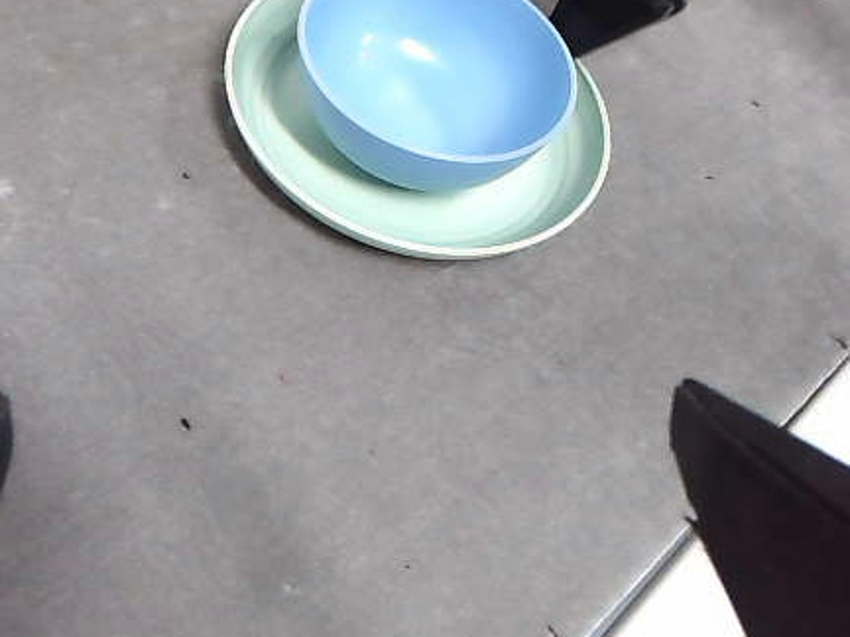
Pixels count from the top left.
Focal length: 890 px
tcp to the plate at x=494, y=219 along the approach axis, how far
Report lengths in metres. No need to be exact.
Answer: 0.30
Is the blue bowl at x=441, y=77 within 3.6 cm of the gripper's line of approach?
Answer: Nope.
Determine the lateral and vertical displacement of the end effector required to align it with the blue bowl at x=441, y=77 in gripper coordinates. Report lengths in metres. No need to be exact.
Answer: 0.05 to the right, 0.04 down
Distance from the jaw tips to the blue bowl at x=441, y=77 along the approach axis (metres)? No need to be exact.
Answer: 0.36
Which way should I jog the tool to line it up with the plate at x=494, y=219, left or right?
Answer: right
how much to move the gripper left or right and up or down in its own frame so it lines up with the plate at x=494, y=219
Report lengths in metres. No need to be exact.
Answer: 0.07 to the right, 0.09 down
